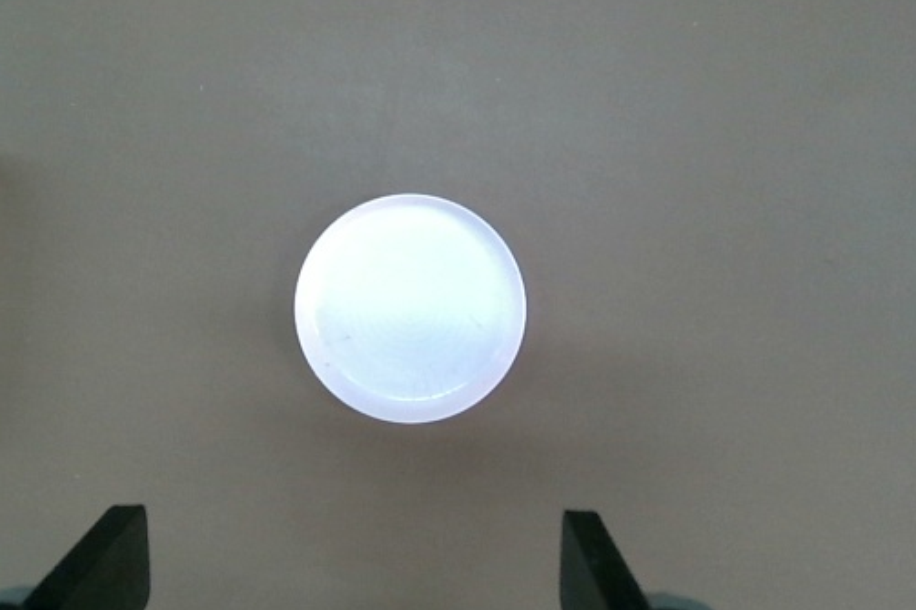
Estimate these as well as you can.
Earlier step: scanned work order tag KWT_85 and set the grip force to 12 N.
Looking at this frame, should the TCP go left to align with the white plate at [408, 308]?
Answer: Nope.
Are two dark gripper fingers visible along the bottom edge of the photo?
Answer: Yes, two dark fingers poke into view at the bottom.
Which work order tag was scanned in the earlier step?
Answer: KWT_85
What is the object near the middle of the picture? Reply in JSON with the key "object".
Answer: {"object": "round white disc, like a plate or lid"}
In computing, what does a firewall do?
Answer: A firewall monitors network traffic and blocks connections that break its security rules.
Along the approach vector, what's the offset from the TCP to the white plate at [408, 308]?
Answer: 417 mm.
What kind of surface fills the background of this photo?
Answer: A plain grey-brown surface
